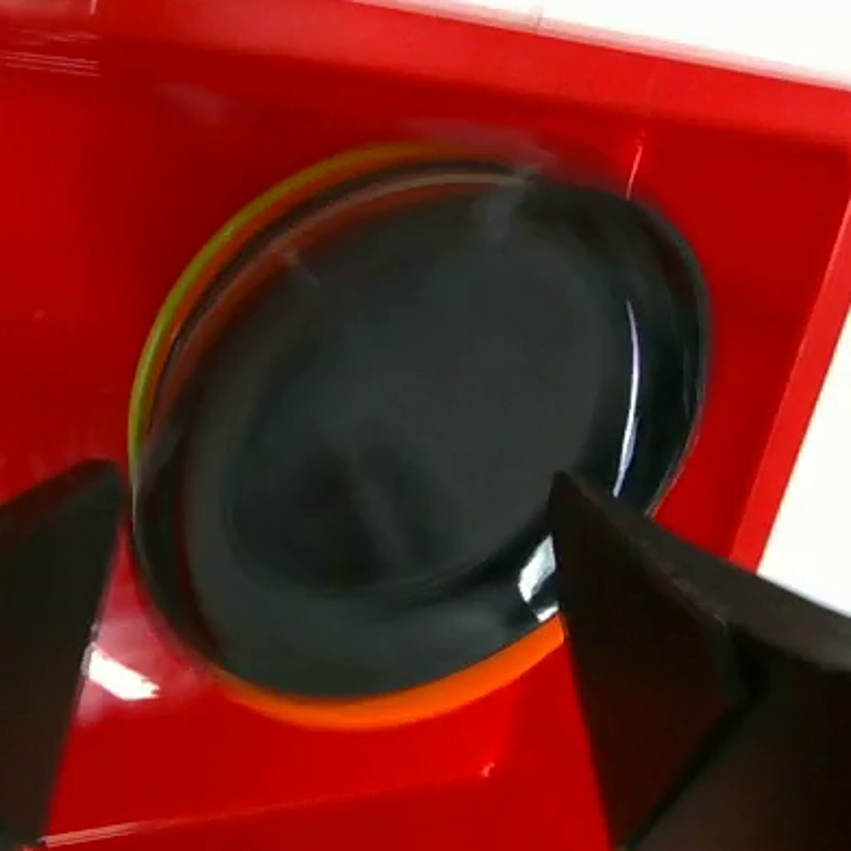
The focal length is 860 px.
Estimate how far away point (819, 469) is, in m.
0.347
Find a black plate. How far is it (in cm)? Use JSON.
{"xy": [418, 427], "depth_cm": 21.0}
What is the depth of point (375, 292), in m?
0.192
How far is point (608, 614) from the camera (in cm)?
11.0
